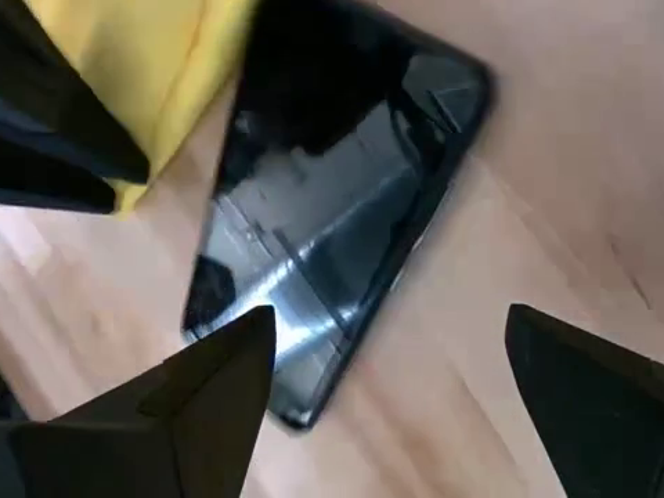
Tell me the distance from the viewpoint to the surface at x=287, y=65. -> roughly 5.3 inches
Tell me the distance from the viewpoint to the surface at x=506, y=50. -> roughly 4.2 inches
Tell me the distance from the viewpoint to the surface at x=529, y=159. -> roughly 4.3 inches
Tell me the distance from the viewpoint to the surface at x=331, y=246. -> roughly 5.7 inches
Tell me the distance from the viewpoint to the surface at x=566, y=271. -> roughly 4.4 inches
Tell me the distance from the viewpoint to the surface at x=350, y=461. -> roughly 7.0 inches
